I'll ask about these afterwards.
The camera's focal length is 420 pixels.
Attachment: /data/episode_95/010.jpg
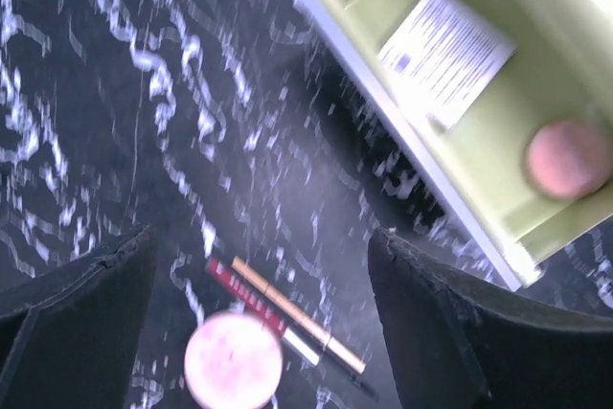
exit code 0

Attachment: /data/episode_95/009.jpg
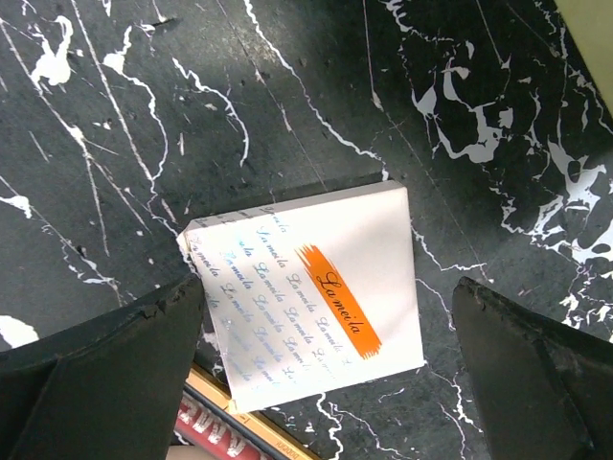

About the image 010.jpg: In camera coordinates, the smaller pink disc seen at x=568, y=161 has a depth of 300 millimetres.
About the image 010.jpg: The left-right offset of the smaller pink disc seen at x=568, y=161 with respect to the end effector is 223 millimetres right.
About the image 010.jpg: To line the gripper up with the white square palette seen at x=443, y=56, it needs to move 135 millimetres right.
